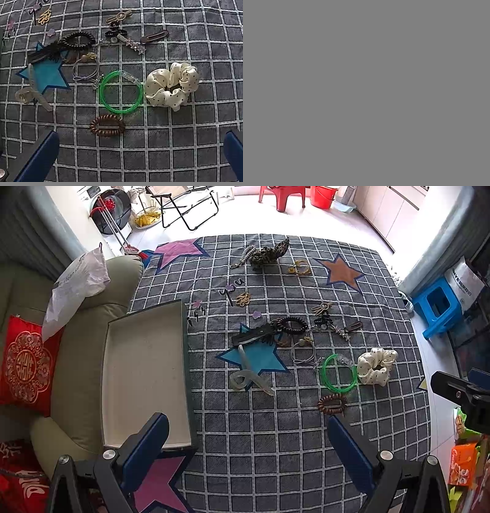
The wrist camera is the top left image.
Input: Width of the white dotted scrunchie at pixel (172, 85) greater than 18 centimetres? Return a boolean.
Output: false
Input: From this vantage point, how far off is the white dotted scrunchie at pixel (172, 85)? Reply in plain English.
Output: The camera is separated from the white dotted scrunchie at pixel (172, 85) by 331 millimetres.
